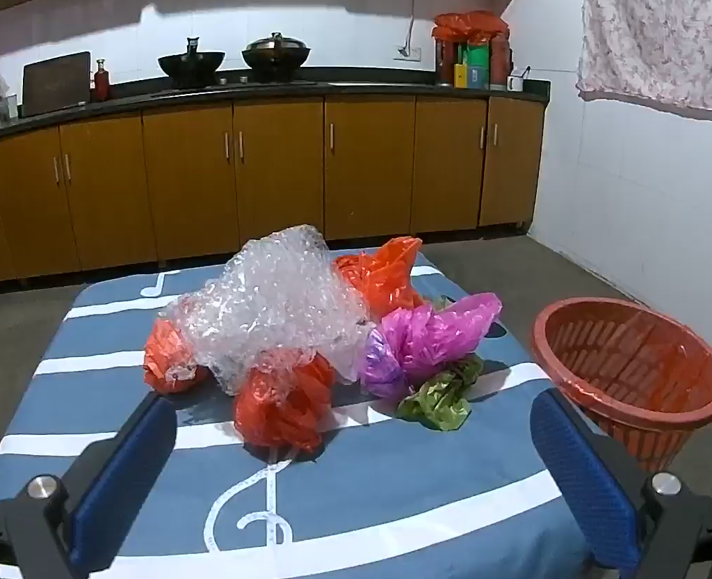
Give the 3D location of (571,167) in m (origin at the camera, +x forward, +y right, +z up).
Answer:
(1.827, 1.046, 0.586)

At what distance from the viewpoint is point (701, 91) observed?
3.331 feet

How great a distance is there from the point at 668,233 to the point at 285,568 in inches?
68.14

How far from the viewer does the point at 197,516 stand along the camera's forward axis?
0.844 ft

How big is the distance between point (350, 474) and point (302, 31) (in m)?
2.22

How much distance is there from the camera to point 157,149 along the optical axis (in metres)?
1.52

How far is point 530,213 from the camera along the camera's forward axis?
2.17 meters

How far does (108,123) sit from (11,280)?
93.6 cm

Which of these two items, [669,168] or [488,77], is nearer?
[669,168]

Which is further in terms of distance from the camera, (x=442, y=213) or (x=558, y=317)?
(x=442, y=213)

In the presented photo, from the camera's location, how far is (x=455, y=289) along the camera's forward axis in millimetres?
584

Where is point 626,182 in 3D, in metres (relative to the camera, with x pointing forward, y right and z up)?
(1.509, 1.146, 0.444)

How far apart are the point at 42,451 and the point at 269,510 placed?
0.22 metres

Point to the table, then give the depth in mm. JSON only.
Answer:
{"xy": [401, 527], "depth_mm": 258}

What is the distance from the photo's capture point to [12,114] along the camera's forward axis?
151.8 centimetres

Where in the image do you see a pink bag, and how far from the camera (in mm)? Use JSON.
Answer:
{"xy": [429, 332], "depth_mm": 358}

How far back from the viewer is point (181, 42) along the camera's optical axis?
69.98 inches

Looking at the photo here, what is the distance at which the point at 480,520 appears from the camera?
25.9 centimetres

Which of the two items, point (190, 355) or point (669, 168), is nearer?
point (190, 355)
